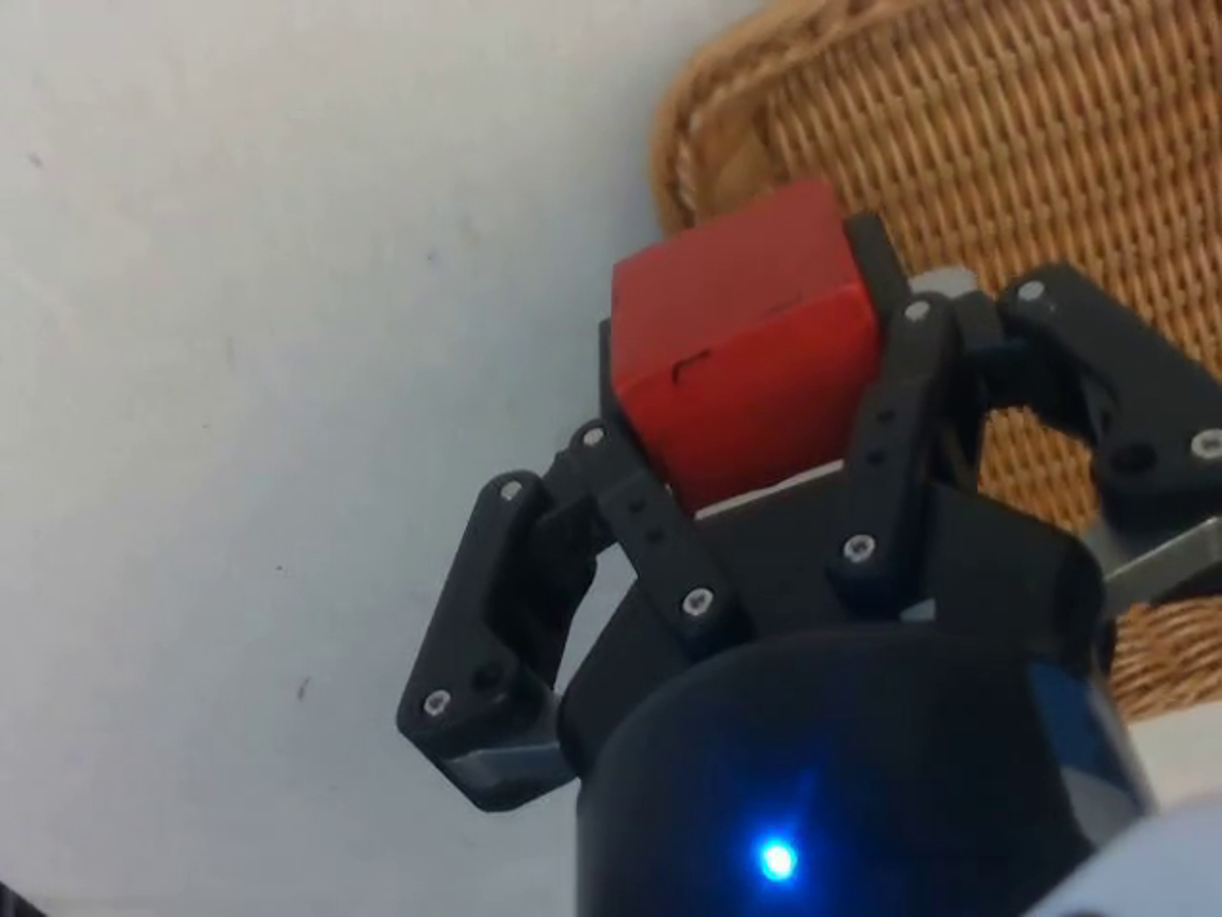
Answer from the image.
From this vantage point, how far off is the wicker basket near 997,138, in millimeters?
about 349 mm
